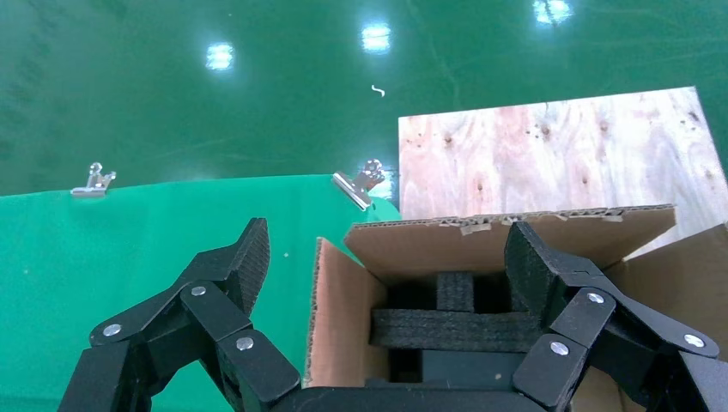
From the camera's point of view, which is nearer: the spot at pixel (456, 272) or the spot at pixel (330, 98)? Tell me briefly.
The spot at pixel (456, 272) is closer to the camera.
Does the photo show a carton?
Yep.
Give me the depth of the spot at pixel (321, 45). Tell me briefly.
I'd say 63.8 cm.
